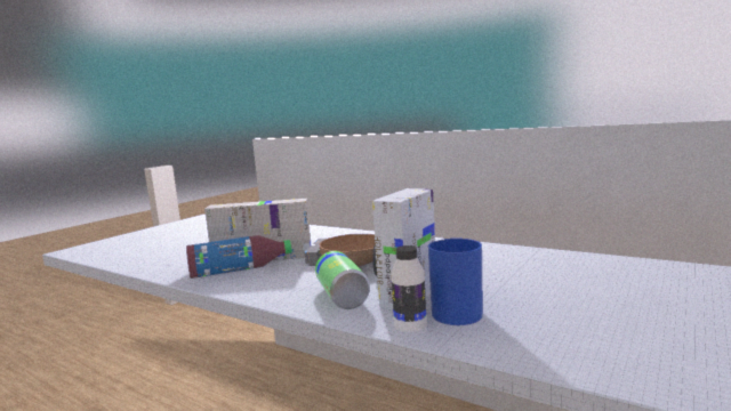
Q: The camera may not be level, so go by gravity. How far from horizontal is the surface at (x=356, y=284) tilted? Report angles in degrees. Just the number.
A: 90
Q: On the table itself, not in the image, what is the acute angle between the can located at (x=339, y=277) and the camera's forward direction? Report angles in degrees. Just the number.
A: 17
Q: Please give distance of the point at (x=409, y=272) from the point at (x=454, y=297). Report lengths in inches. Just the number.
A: 3.0
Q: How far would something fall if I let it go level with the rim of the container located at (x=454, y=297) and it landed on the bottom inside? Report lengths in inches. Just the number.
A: 4.1
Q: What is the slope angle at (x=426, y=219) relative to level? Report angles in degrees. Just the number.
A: 90
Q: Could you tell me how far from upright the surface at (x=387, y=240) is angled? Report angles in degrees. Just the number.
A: 0
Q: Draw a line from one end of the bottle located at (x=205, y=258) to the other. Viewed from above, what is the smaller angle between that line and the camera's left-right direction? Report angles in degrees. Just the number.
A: 19
